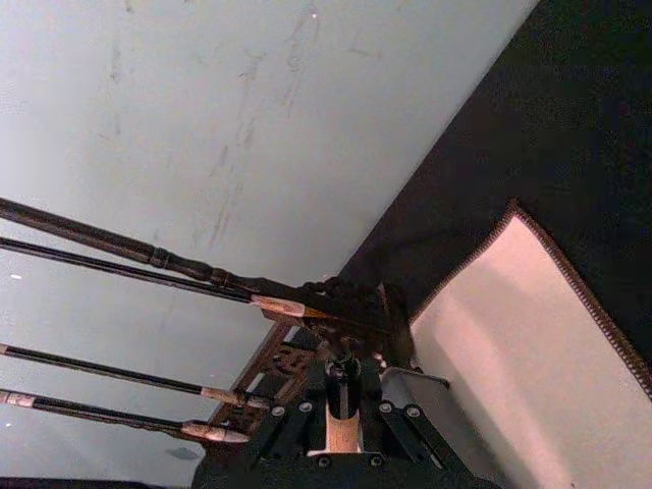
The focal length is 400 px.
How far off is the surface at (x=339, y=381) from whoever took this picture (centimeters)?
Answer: About 15.5 cm.
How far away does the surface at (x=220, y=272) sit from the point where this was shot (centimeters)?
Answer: About 27.4 cm.
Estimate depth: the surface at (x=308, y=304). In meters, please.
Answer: About 0.287 m.
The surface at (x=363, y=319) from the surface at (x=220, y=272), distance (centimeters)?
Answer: About 11.5 cm.
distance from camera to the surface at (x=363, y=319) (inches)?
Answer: About 12.3 in.
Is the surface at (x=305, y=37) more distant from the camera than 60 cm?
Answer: No.
